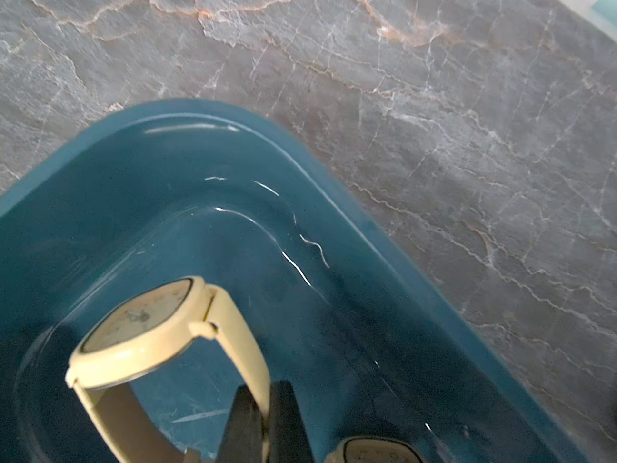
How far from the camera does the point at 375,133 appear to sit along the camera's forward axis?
0.545 ft

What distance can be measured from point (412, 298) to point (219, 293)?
5.0cm

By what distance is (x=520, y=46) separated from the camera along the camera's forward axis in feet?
0.60

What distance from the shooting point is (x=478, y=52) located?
17.9 centimetres

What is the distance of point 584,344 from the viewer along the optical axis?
15.9 centimetres

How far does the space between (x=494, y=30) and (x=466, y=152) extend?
66mm

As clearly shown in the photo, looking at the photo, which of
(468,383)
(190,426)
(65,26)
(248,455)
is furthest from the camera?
(65,26)

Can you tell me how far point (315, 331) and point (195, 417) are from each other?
6.2 centimetres

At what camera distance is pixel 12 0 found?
0.16 meters

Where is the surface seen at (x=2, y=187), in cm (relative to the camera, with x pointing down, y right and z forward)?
(-2.1, -15.6, 14.1)

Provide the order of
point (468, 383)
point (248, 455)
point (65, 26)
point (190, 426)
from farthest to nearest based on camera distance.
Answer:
point (65, 26) → point (190, 426) → point (468, 383) → point (248, 455)

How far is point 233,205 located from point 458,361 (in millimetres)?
101

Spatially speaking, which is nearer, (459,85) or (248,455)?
(248,455)

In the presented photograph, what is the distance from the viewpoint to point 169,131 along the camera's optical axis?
0.10 m

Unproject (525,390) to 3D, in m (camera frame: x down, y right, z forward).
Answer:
(0.035, 0.051, 0.085)

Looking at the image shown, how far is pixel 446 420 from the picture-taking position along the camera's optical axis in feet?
0.44

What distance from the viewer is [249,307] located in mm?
140

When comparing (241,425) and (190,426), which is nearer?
(241,425)

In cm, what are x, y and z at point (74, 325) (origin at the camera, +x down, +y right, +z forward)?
(3.9, -10.6, 13.0)

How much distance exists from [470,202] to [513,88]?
6.1 centimetres

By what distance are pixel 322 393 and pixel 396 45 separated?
0.16 metres

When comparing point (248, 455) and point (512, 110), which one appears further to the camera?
point (512, 110)

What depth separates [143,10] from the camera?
0.17m
